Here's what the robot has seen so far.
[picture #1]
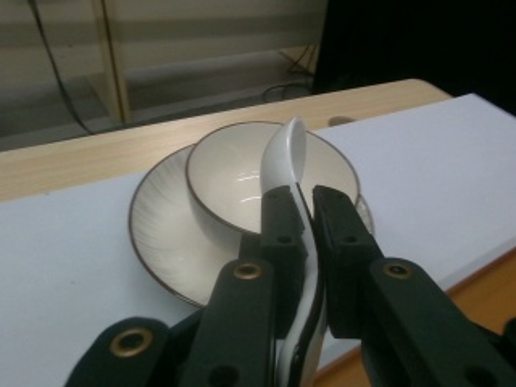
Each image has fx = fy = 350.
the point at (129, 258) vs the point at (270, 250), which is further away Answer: the point at (129, 258)
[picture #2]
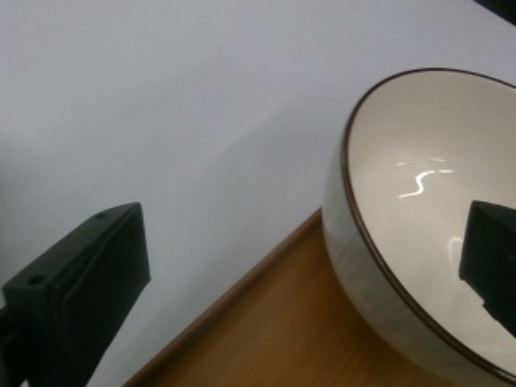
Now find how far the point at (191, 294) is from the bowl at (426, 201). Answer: roughly 4.6 inches
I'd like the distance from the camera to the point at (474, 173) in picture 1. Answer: roughly 15.3 inches
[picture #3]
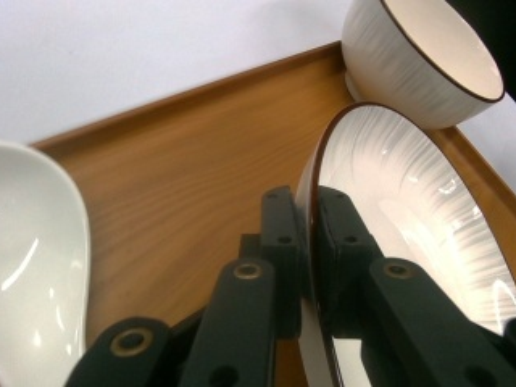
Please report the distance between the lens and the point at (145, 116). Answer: roughly 6.1 inches
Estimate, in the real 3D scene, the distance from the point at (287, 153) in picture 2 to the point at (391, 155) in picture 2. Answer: roughly 2.2 inches
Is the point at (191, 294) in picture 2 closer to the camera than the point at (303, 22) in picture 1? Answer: yes
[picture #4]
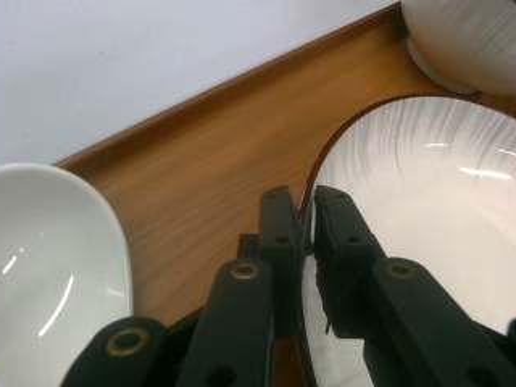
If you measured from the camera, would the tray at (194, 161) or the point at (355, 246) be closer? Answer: the point at (355, 246)
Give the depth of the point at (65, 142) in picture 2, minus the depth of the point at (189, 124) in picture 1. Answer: -10.2 inches
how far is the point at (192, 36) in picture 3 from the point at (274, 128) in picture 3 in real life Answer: roughly 3.0 inches
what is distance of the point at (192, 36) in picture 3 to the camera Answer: roughly 8.2 inches
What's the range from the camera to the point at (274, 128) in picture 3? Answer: roughly 7.8 inches
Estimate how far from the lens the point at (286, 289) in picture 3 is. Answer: roughly 3.0 inches
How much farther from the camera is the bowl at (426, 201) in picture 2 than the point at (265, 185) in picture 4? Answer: 1.0 inches
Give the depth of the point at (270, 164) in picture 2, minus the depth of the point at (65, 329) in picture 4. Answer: 3.7 inches
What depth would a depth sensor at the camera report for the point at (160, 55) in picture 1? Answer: roughly 56.2 inches
